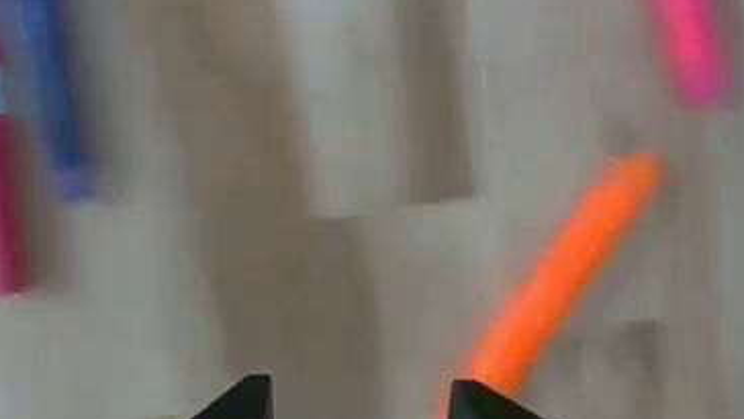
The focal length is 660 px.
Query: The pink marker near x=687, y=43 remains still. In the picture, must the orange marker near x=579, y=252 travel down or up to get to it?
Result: Up
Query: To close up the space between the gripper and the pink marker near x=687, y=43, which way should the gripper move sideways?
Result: Right
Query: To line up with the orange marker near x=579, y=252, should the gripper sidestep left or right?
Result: Right
